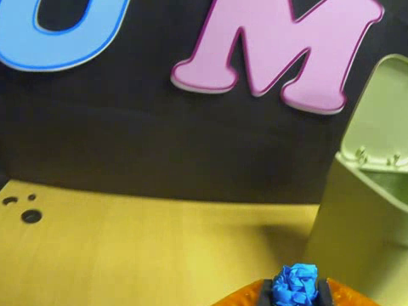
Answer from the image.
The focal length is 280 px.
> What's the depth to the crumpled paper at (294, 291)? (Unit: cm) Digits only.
11.3
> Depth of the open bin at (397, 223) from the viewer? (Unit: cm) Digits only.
21.6
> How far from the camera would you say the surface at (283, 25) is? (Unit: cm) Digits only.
42.9
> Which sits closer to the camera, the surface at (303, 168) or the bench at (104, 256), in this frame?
bench at (104, 256)
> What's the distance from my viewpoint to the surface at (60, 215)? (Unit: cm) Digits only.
53.4
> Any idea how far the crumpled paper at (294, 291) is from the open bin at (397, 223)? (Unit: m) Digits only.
0.185
